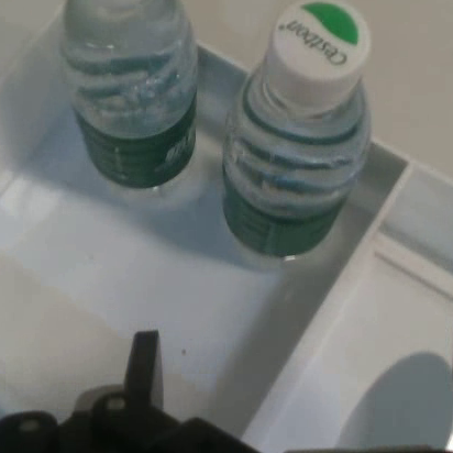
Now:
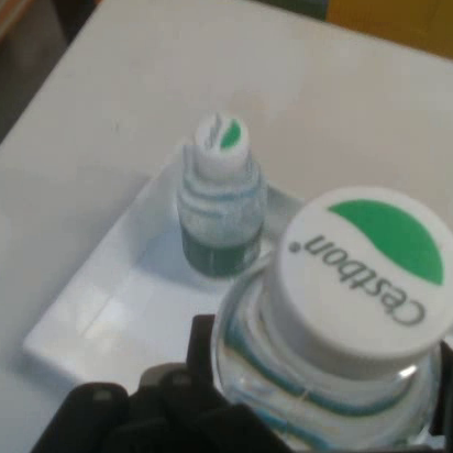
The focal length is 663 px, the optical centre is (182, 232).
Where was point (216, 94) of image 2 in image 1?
out of view
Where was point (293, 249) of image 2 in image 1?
moved
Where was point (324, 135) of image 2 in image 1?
out of view
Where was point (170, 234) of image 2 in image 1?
[77, 125]
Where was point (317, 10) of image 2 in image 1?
out of view
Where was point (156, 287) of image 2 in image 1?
[55, 198]
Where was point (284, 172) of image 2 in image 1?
[236, 41]
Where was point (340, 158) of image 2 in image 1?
hidden
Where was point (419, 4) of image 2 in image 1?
out of view
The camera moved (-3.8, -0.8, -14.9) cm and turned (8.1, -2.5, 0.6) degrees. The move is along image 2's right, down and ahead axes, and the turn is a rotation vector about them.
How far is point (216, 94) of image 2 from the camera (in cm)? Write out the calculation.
Same point in image 1: out of view, so can't triangulate
Depth: about 64.2 cm
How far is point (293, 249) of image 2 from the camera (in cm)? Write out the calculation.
Same point in image 1: it moved, so can't triangulate
Depth: about 13.5 cm
